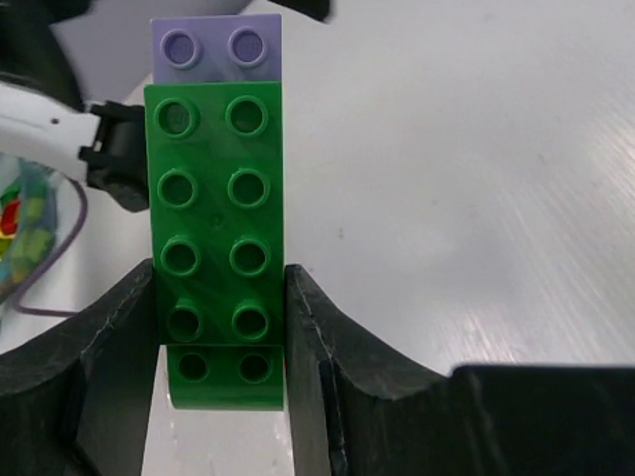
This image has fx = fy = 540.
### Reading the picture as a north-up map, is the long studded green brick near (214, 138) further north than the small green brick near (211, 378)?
yes

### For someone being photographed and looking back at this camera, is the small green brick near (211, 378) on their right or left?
right

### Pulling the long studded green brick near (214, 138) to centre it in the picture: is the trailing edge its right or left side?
left

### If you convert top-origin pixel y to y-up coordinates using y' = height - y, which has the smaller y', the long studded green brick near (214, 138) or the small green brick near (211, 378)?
the small green brick

